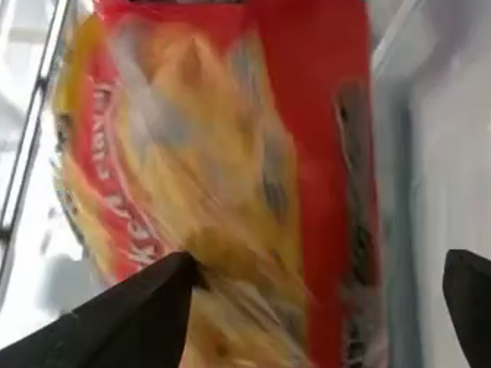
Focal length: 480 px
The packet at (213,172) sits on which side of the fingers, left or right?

left

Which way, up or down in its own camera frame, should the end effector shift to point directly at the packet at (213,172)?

up

